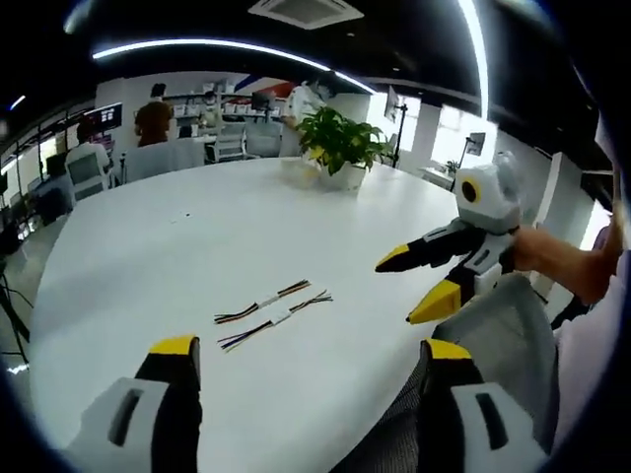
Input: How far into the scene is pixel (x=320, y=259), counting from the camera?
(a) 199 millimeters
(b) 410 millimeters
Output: b
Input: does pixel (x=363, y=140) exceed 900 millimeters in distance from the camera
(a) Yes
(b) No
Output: b
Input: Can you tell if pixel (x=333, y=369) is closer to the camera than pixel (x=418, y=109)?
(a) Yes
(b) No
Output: a
